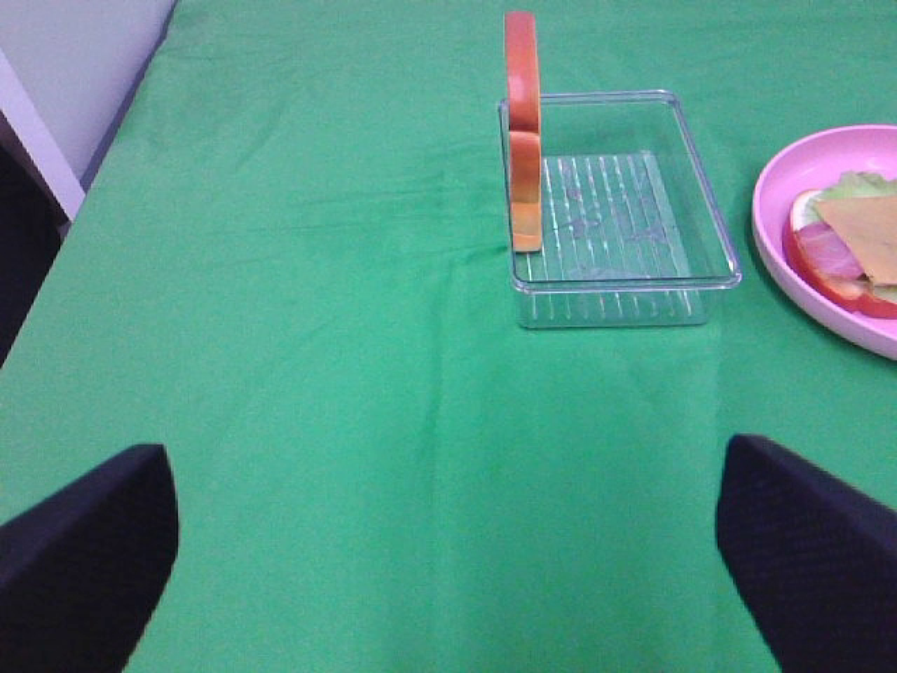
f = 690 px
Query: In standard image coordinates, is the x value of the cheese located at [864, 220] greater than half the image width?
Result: yes
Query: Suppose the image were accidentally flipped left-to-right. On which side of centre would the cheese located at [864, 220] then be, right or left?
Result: left
